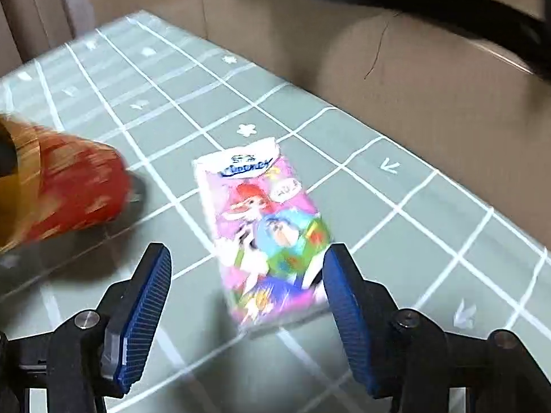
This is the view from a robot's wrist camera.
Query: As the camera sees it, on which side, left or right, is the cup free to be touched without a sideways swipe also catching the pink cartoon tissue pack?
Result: left
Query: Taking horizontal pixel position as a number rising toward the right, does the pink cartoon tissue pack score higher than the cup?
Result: yes
